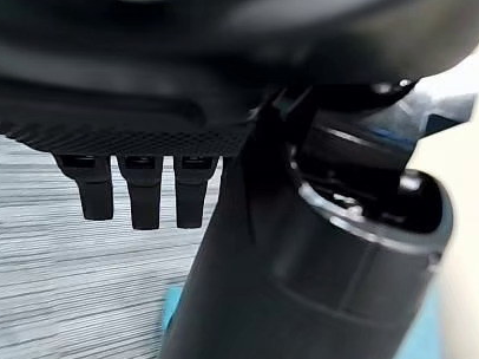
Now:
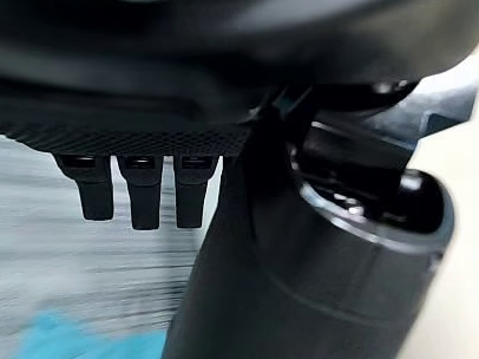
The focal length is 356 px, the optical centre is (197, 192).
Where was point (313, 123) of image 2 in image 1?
on the gripper
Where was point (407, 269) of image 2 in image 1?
on the gripper
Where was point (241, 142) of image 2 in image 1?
on the gripper
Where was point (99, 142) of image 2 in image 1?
on the gripper
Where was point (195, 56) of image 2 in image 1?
on the gripper
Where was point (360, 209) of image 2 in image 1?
on the gripper
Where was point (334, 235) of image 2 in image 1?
on the gripper
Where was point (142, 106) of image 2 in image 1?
on the gripper
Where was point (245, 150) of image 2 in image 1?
on the gripper
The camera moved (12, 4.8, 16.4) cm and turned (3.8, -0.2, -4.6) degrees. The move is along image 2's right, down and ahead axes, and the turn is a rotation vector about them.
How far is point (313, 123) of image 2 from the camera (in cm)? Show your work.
In image 1: it moves with the camera, so can't triangulate
Estimated depth ~ 5.9 cm
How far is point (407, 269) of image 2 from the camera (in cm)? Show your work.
In image 1: it moves with the camera, so can't triangulate
Estimated depth ~ 5.8 cm
